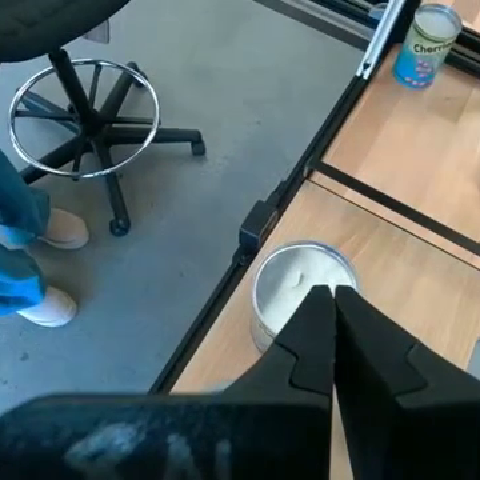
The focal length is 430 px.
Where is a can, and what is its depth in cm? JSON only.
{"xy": [438, 24], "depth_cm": 58.5}
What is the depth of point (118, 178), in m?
1.40
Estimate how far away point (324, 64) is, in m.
1.67
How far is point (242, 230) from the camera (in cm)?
48.1
